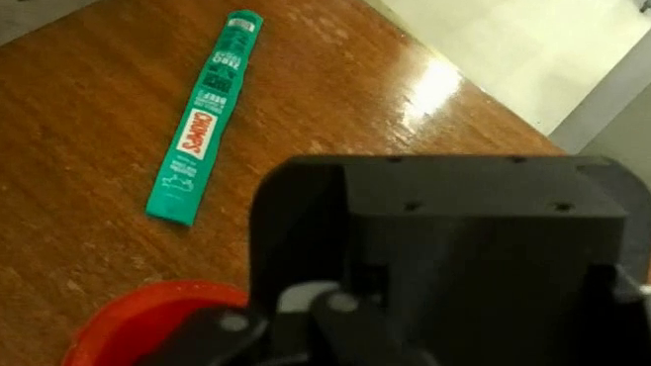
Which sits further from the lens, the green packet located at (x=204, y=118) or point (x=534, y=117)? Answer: point (x=534, y=117)
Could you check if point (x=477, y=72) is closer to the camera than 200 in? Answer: Yes.
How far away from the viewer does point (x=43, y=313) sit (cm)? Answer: 41.8
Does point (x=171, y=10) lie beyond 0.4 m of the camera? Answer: Yes.
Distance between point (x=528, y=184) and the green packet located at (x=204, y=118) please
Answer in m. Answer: 0.427
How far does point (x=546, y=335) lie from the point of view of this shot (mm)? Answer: 140
